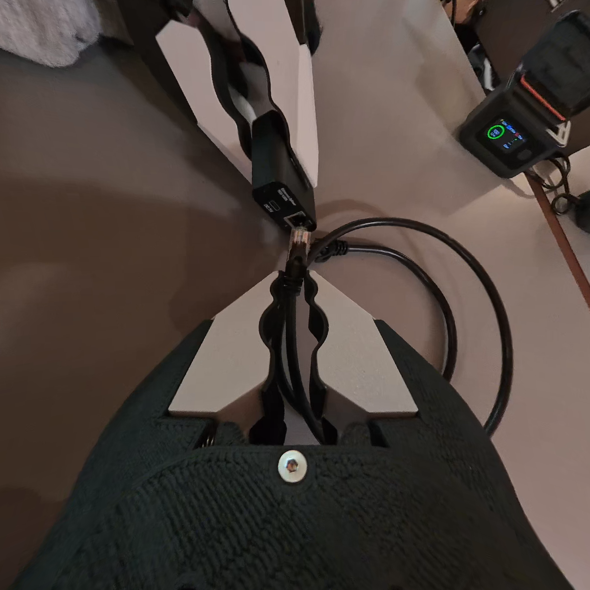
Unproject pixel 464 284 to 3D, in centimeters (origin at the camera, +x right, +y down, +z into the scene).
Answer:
(14.8, -1.0, 21.6)

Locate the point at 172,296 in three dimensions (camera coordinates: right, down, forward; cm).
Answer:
(-7.3, 0.1, 14.7)

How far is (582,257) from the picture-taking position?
10.87 inches

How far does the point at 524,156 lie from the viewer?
9.31 inches

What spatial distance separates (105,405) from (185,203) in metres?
0.124

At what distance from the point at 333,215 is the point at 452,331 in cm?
12.9

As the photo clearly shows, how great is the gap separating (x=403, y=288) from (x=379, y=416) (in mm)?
153

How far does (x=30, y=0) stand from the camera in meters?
0.132

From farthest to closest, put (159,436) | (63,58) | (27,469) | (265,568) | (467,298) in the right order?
(467,298) → (63,58) → (27,469) → (159,436) → (265,568)

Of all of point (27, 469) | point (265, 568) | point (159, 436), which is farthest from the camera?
point (27, 469)

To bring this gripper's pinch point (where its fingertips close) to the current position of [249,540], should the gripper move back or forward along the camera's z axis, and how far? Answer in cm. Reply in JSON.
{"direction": "back", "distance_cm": 11.2}

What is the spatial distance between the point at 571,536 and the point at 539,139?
1.070 feet

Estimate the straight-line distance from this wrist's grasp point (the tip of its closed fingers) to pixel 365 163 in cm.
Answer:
13.3

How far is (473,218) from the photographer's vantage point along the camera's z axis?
239 mm

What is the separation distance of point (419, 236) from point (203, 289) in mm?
181

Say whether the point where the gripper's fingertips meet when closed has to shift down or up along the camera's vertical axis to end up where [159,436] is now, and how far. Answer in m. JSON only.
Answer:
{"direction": "down", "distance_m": 0.047}

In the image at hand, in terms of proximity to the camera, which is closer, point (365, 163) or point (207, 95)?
point (207, 95)

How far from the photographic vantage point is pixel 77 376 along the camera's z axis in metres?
0.125

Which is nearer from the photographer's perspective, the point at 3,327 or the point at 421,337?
the point at 3,327

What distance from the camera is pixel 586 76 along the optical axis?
21.8 centimetres

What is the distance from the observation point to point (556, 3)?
0.307m

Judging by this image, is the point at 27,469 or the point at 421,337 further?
the point at 421,337

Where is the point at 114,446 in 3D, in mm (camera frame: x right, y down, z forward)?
(-42, 35, 57)

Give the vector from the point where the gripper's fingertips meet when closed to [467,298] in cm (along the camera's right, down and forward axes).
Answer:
(15.0, 1.7, 6.1)

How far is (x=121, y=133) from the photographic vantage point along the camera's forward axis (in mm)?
159

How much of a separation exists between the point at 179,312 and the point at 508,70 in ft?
1.718

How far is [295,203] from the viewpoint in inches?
5.44
